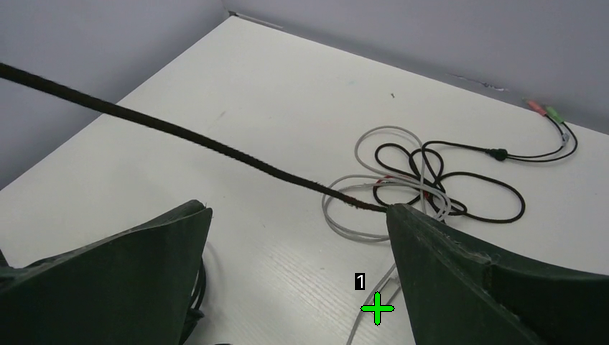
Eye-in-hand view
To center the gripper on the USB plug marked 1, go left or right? Right
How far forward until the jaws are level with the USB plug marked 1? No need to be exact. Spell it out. Three centimetres
